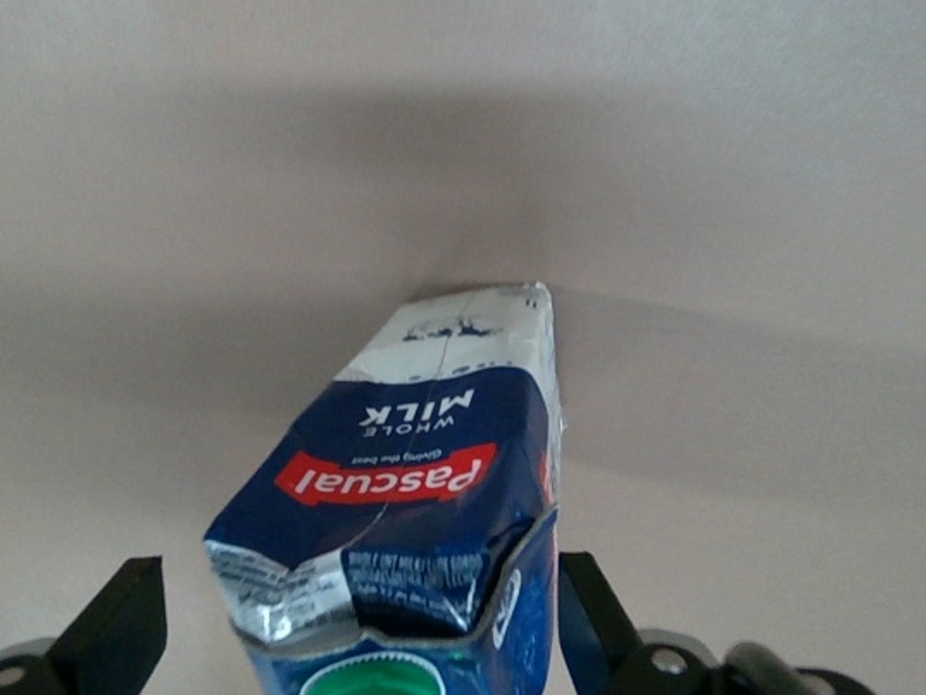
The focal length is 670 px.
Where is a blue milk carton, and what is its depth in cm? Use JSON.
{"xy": [385, 550], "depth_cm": 13.3}
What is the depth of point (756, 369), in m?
0.297
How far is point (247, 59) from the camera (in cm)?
30.0
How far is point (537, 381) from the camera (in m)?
0.208
